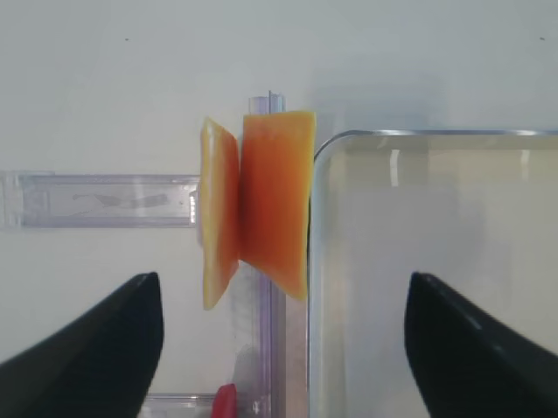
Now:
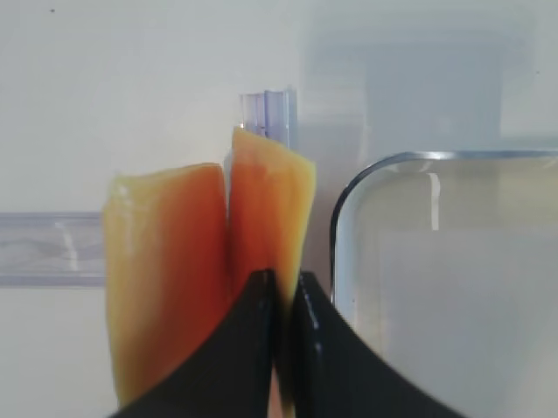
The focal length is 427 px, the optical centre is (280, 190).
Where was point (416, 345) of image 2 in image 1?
[363, 267]
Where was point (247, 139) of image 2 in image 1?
[256, 118]
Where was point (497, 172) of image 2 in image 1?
[410, 150]
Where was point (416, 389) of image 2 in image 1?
on the gripper
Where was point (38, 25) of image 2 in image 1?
[117, 48]
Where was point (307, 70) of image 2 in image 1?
[293, 82]
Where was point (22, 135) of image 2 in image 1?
[98, 120]
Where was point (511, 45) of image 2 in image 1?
[415, 72]
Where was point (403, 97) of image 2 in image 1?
[352, 101]
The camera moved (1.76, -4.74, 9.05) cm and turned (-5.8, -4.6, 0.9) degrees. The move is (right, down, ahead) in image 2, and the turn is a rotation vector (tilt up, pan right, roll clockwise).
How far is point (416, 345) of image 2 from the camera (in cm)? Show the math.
Match in image 1: (363, 267)
Lens distortion: small
Corrected for the turn = (363, 267) rotated by (5.8, 4.6, -0.9) degrees = (399, 222)
Shift in y = 222 - 345 = -123 px
Pixels from centre = 222 - 190 = 32 px
Depth = (focal length * move down - pixels from centre * move ahead) / shift = (427 * (-4.74) - 32 * 9.05) / (-123) = (-2023.98 - 289.6) / (-123) = -2313.58 / (-123) = 18.8 cm
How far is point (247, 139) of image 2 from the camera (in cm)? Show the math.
Match in image 1: (256, 118)
Lens distortion: small
Corrected for the turn = (256, 118) rotated by (5.8, 4.6, -0.9) degrees = (289, 73)
Shift in y = 73 - 139 = -66 px
Pixels from centre = 73 - 190 = -117 px
Depth = (focal length * move down - pixels from centre * move ahead) / shift = (427 * (-4.74) - (-117) * 9.05) / (-66) = (-2023.98 - (-1058.85)) / (-66) = -965.13 / (-66) = 14.6 cm
